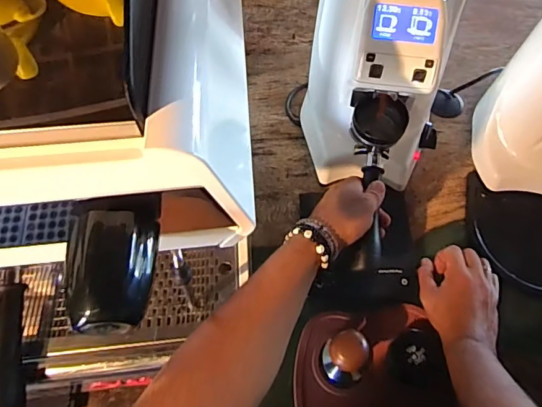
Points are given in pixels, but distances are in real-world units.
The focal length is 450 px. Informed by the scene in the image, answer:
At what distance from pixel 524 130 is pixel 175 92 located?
572 mm

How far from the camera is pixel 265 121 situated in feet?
2.524

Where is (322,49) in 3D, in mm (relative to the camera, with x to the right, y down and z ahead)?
(70, -210, 593)

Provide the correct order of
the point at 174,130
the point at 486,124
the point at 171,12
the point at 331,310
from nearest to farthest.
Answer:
the point at 174,130
the point at 171,12
the point at 331,310
the point at 486,124

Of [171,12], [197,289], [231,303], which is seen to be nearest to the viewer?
[171,12]

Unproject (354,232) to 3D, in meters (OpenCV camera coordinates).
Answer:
(0.091, 0.030, 0.480)

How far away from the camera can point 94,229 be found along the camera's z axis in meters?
0.248

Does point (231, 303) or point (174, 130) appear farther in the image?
point (231, 303)

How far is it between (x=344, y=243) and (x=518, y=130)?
35.1 cm

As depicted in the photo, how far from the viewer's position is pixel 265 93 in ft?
2.618

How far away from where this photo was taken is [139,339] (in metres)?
0.490

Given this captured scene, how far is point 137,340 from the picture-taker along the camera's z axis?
1.606 ft

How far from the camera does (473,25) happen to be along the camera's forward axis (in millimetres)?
848

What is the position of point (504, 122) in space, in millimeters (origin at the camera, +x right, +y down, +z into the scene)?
(351, -121, 644)

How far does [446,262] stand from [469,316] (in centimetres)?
7.7

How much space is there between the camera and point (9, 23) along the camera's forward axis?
347 millimetres

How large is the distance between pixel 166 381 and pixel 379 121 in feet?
1.229

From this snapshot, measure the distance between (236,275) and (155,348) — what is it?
10.7 centimetres

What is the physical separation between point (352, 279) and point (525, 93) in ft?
1.170

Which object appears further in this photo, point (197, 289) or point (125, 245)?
point (197, 289)

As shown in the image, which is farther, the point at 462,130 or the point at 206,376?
the point at 462,130

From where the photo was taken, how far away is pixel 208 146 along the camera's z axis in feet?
0.802

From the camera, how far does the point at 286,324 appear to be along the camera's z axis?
44.5cm
